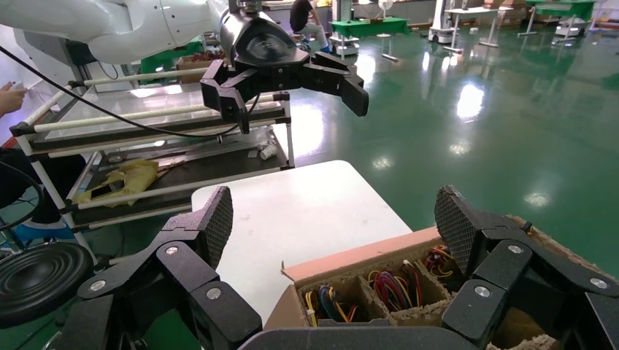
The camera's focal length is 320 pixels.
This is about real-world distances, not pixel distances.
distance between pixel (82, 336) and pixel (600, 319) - 122 mm
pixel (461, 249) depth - 123 mm
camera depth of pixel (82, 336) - 71 mm
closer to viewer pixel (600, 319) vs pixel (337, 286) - pixel (600, 319)
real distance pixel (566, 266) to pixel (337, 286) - 378 mm
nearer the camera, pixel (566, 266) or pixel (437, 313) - pixel (566, 266)
